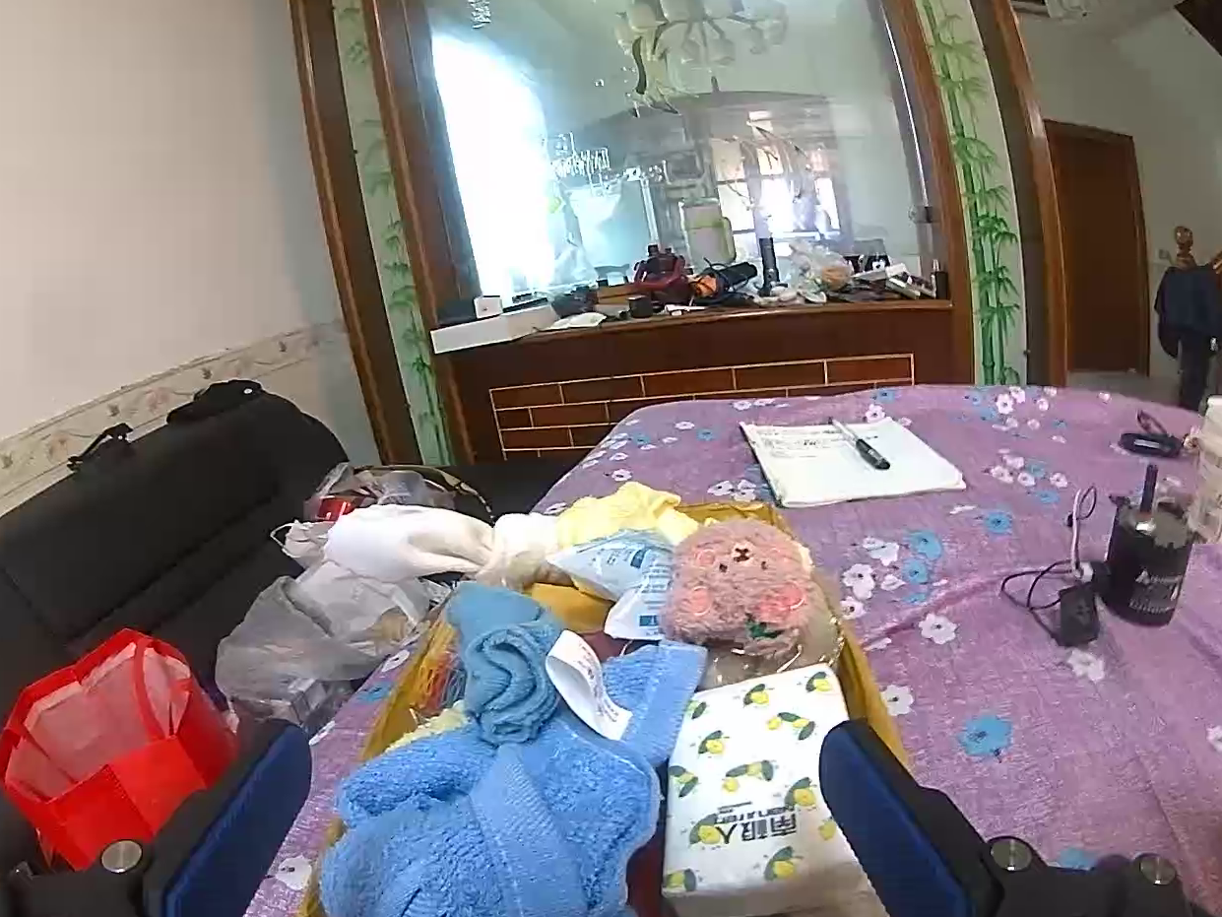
**Do you think the pink plush bear is too wide for the gripper fingers if they open to 20 mm? (yes/no)**
Yes

**The lemon-print tissue pack is fixed in place; which horizontal direction should the crumpled blue towel at pixel (x=490, y=827) be shifted to reach it?**
Right

**left or right: which way does the white cloth at pixel (x=411, y=542) go to reach the lemon-print tissue pack?**
Right

**Horizontally, relative to the crumpled blue towel at pixel (x=490, y=827), is the pink plush bear left or right in the picture?**
Right

